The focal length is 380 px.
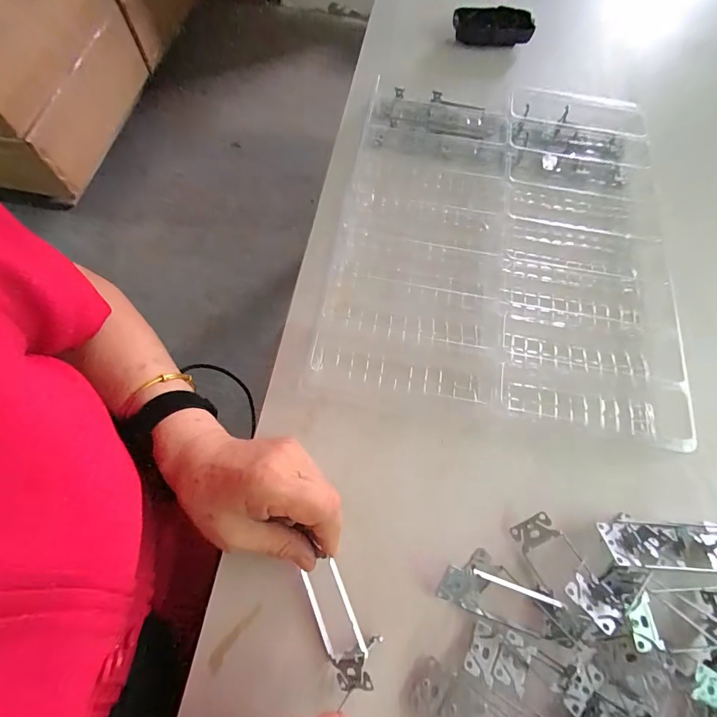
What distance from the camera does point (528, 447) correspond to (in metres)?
0.33

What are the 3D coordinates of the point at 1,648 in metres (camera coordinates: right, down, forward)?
(-0.147, 0.119, 0.155)

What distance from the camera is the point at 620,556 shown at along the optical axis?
281mm

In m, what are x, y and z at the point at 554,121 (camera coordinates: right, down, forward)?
(0.235, -0.285, 0.452)

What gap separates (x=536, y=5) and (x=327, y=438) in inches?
38.17

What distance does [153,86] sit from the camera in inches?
47.79

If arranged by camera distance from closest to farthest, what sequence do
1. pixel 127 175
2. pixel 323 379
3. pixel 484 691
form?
pixel 484 691
pixel 323 379
pixel 127 175

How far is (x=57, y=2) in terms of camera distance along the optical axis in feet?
3.60

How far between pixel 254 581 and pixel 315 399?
0.15 m

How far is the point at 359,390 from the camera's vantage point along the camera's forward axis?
0.35 m

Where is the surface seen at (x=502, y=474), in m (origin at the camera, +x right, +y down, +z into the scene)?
(0.123, 0.099, 0.322)

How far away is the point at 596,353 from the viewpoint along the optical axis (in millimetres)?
366

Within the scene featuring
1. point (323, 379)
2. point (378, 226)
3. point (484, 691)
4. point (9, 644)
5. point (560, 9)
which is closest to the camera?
point (9, 644)

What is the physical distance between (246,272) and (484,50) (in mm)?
944

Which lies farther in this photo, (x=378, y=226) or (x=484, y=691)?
(x=378, y=226)

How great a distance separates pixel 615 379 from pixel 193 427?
1.245 ft

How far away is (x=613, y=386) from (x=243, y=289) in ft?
3.79

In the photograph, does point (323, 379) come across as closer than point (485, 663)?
No

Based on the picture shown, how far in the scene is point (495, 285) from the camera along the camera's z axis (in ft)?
1.28

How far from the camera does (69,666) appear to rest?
0.577ft

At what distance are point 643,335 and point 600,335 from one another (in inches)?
1.51

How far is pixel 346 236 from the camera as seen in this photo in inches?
16.14

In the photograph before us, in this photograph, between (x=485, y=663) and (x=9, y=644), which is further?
(x=485, y=663)
